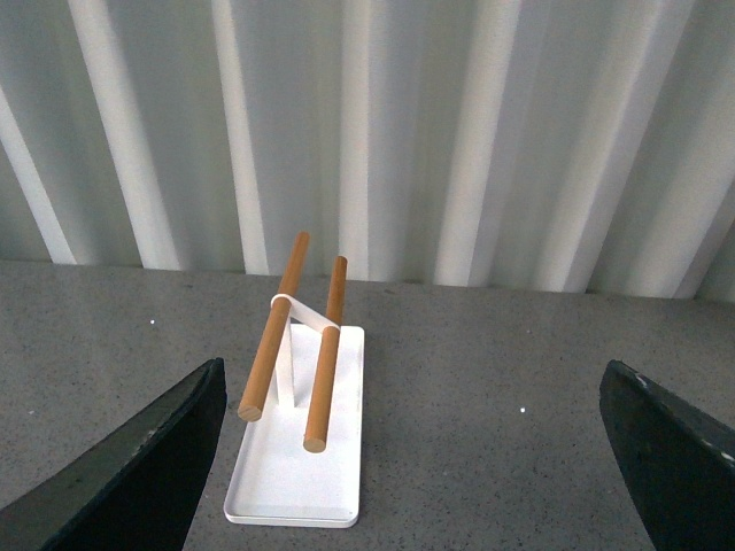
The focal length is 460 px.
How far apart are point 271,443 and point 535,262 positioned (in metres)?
0.47

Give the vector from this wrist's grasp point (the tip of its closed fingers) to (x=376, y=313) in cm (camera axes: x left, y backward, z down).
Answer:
(-0.3, -51.1, 2.1)

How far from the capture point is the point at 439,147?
0.60 meters

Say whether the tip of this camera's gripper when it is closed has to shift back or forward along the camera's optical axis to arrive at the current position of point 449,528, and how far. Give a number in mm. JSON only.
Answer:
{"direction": "forward", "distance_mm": 257}

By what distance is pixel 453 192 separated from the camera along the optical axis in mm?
612

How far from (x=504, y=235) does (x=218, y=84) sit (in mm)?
426

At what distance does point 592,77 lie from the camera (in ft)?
1.75

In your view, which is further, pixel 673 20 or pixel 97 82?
pixel 97 82

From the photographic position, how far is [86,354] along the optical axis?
515 millimetres

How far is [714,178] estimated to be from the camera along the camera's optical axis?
56.4 cm

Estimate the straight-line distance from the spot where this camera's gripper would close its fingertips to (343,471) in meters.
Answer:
0.33

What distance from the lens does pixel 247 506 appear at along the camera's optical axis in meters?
0.37

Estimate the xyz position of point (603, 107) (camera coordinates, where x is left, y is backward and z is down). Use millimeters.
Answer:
(-281, -541, -208)

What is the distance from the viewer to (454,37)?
1.698ft

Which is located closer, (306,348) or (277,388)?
(277,388)

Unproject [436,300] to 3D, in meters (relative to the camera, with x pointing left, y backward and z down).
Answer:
(-0.099, -0.650, 0.026)

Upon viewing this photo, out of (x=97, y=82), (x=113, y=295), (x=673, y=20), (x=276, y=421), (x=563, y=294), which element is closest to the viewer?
(x=276, y=421)

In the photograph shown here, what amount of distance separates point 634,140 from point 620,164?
0.03 metres

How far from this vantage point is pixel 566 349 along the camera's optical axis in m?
0.56

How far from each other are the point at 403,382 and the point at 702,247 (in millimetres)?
460

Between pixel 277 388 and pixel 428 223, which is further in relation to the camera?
pixel 428 223

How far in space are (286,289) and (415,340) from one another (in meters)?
0.23

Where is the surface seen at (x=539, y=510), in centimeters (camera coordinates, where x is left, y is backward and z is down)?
(-14.2, -37.5, 18.8)

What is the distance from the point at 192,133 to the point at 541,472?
571mm

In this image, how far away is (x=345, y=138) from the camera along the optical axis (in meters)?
0.57

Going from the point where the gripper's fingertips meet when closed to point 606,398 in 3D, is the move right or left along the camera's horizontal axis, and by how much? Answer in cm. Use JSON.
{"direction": "right", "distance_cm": 4.2}

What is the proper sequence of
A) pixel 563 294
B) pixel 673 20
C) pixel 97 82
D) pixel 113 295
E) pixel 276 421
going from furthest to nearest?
pixel 563 294 → pixel 113 295 → pixel 97 82 → pixel 673 20 → pixel 276 421
